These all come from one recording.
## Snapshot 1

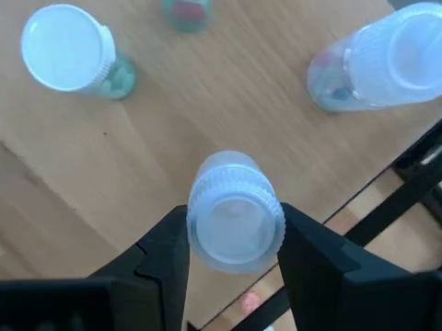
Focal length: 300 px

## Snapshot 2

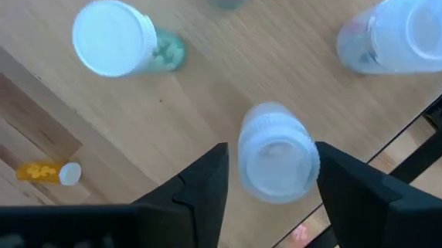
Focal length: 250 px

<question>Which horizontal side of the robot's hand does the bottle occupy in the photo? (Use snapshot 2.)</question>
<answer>right</answer>
